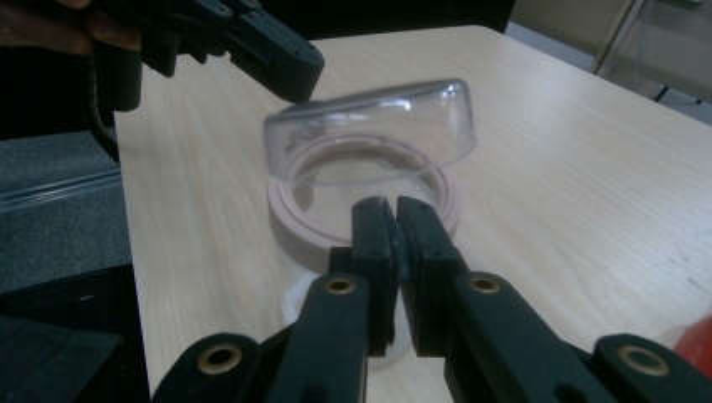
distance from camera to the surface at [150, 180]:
11.1 inches.
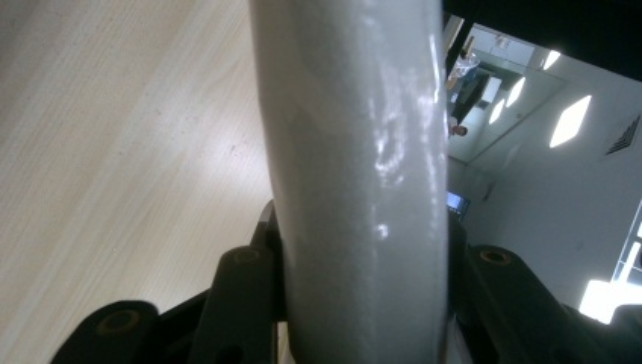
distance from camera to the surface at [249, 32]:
10.9 inches.
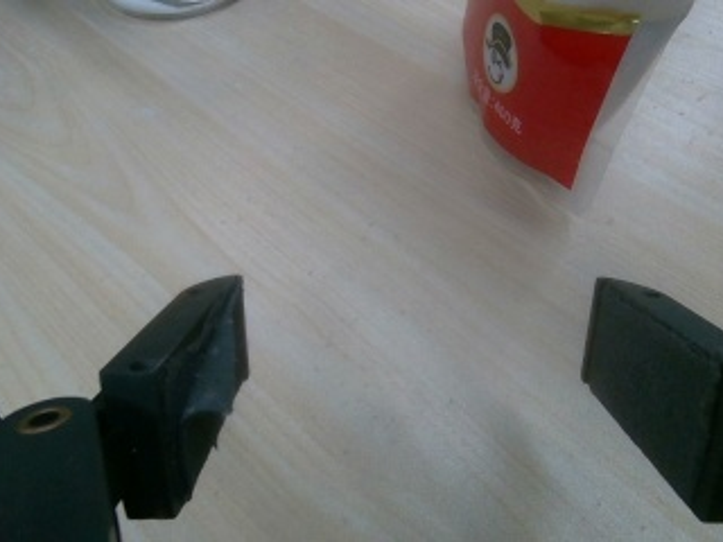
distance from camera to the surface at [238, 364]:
3.6 inches.
